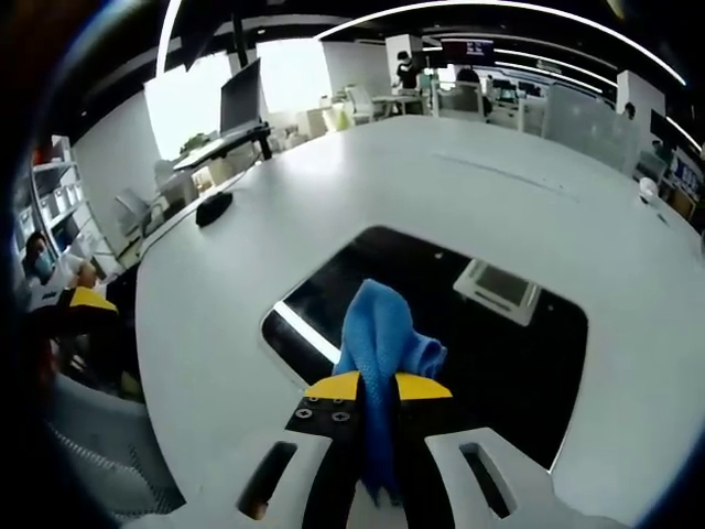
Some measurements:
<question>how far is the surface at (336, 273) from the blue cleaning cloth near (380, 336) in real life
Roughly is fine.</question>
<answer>around 9 centimeters</answer>
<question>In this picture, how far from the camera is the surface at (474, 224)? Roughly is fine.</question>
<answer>around 23 centimeters</answer>
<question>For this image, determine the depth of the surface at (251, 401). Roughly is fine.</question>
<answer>around 13 centimeters</answer>
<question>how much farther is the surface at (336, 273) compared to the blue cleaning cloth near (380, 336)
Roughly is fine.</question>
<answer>around 8 centimeters</answer>
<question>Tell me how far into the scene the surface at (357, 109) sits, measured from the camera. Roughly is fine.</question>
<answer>around 284 centimeters</answer>
